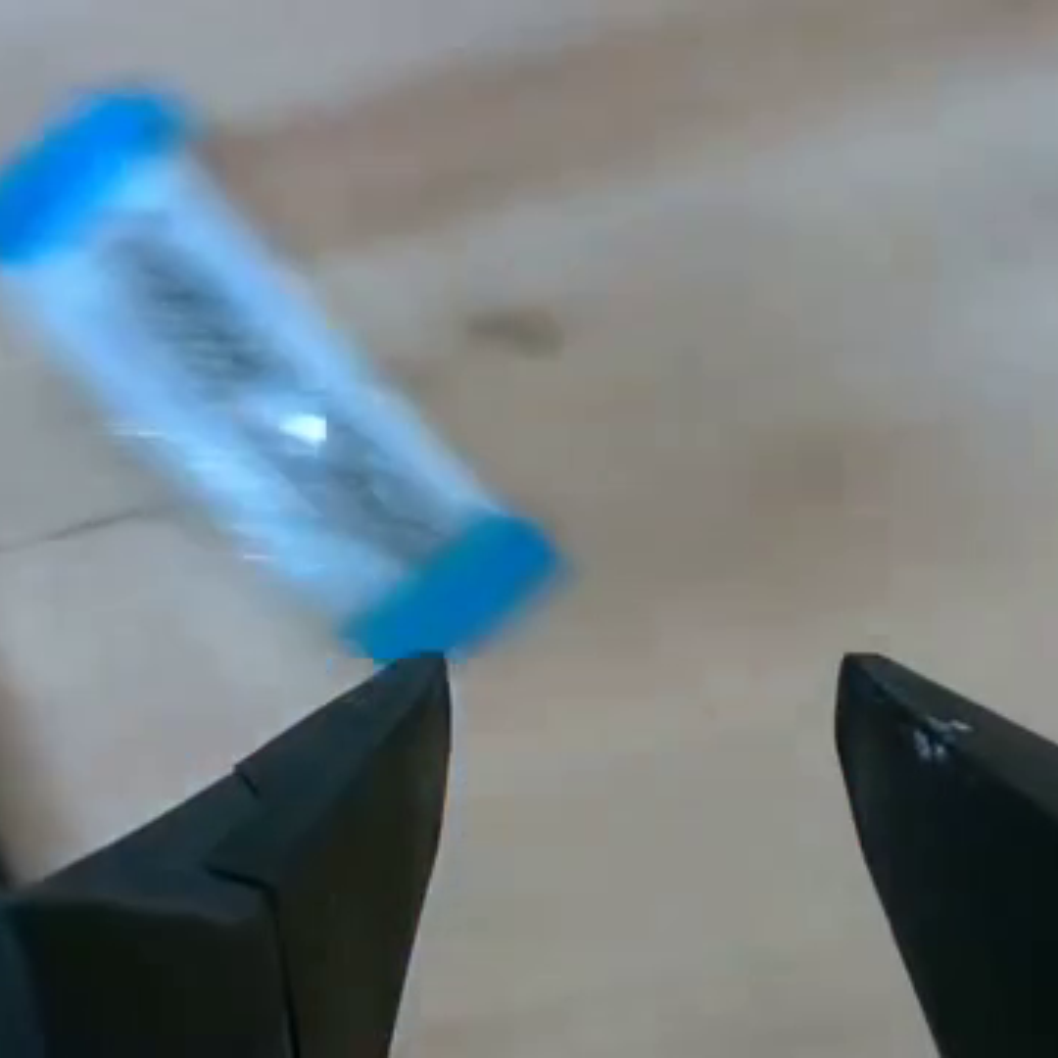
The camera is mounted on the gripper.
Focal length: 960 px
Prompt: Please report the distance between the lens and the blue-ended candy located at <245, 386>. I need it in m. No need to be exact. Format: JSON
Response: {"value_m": 0.15}

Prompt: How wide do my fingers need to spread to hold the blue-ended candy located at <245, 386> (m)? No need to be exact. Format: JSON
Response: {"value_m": 0.04}

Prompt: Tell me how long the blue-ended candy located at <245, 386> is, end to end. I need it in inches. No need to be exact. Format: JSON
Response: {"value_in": 4}

